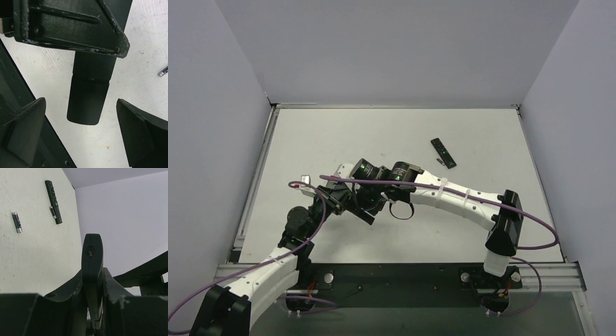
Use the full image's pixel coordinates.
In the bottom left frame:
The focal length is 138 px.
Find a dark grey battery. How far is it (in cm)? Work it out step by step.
Pixel: (16, 222)
Opposite edges: (14, 212), (20, 232)
Size in the image = sqrt((20 - 14)^2 + (232 - 212)^2) = 21 px
Physical size: about 4.3 cm
Distance = focal length * physical size / size in the image = 138 * 4.3 / 21 = 28.3 cm
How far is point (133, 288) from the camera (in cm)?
82.7
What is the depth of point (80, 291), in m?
0.085
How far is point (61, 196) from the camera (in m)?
0.624
